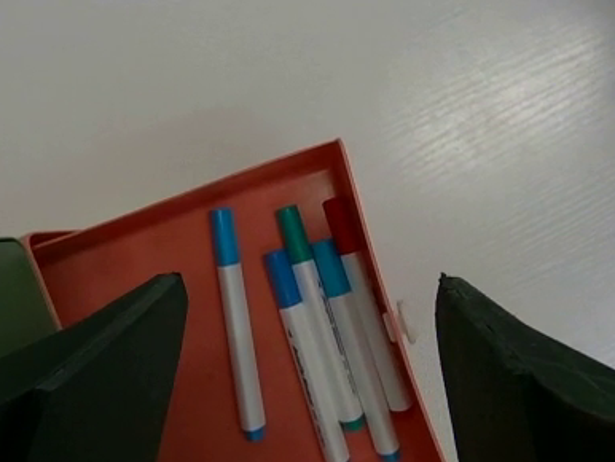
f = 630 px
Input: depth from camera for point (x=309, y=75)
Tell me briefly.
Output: 39.6 centimetres.
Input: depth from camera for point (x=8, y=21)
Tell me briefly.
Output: 41.3 centimetres.
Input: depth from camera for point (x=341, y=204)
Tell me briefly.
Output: 32.3 centimetres.
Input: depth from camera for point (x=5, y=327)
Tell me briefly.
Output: 22.9 centimetres.
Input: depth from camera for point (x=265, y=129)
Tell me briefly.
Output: 40.1 centimetres.
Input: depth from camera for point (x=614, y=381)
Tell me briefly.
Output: 8.2 centimetres.
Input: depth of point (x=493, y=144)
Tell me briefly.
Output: Estimated at 38.7 centimetres.
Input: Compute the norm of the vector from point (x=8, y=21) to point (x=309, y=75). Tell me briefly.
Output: Best guess: 20.3 centimetres.
